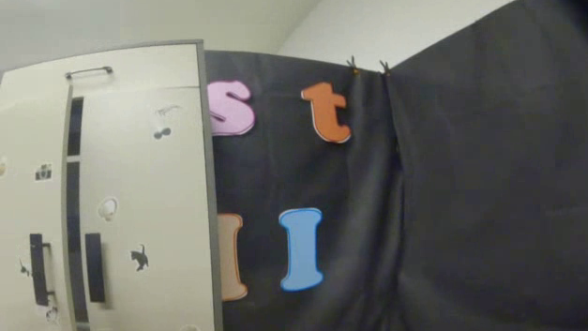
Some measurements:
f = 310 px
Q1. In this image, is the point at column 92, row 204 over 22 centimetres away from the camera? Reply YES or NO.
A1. YES.

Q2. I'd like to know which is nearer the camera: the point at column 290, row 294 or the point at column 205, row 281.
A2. The point at column 205, row 281.

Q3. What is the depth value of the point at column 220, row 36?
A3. About 245.5 centimetres.

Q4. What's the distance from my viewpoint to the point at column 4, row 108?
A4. About 44.5 centimetres.

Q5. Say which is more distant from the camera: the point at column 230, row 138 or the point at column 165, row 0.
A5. The point at column 165, row 0.

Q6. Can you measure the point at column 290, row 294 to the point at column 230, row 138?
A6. About 62.9 centimetres.

